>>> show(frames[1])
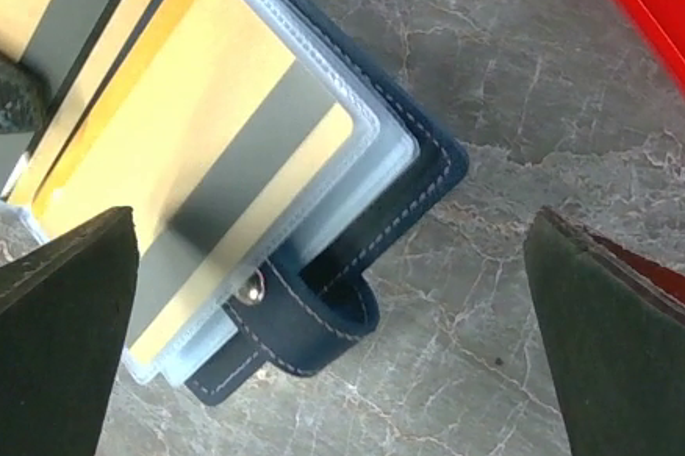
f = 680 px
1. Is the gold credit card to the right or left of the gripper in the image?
Left
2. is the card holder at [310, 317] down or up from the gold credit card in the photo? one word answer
Down
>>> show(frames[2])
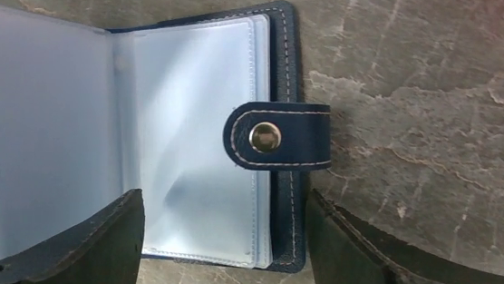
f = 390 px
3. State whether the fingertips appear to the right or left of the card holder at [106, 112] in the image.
Right
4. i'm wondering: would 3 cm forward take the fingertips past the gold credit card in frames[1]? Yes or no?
Yes
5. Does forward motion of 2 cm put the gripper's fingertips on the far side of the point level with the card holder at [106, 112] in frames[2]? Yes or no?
No
